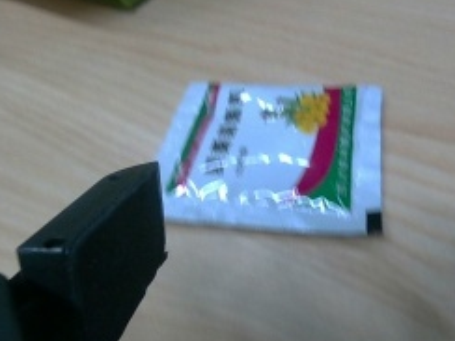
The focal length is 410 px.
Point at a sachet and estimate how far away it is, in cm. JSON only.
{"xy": [271, 157], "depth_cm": 14.6}
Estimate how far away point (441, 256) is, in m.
0.13
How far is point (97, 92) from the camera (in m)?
0.19
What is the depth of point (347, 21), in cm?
20.8
